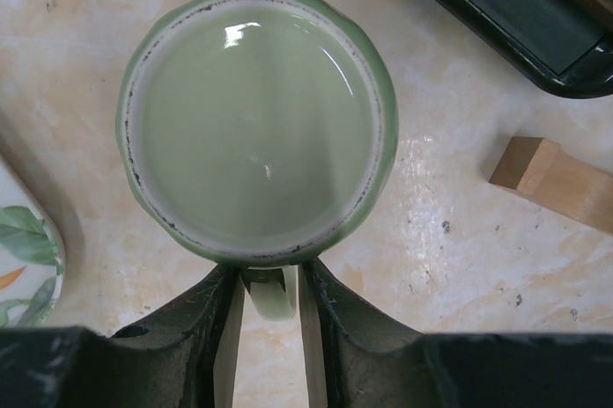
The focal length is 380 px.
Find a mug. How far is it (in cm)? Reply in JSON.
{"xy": [256, 127], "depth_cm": 10.1}
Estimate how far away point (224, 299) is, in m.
0.096
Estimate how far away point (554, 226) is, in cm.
19.1
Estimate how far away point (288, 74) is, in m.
0.098
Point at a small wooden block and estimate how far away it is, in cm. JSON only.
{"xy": [601, 200], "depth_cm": 17.3}
